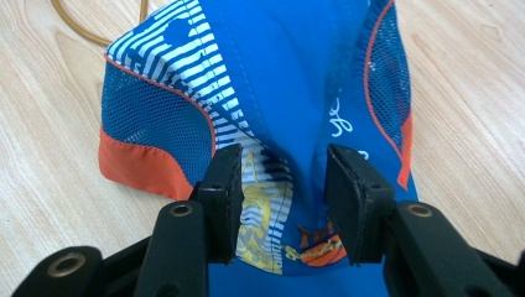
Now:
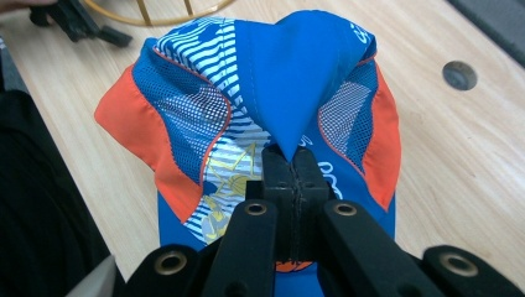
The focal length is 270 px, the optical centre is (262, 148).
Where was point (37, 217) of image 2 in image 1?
out of view
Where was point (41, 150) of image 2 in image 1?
out of view
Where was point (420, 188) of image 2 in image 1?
[504, 145]
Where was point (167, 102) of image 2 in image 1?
moved
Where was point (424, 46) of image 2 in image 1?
out of view
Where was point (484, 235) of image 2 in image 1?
out of view
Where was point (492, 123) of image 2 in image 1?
out of view
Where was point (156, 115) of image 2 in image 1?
moved
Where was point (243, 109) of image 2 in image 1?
moved
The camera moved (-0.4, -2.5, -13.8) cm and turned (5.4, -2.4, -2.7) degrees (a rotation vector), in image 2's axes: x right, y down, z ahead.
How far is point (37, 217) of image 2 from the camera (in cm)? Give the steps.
Same point in image 1: out of view, so can't triangulate
Estimated depth ≈ 33.0 cm
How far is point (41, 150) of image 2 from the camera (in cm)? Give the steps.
Same point in image 1: out of view, so can't triangulate
Estimated depth ≈ 38.3 cm
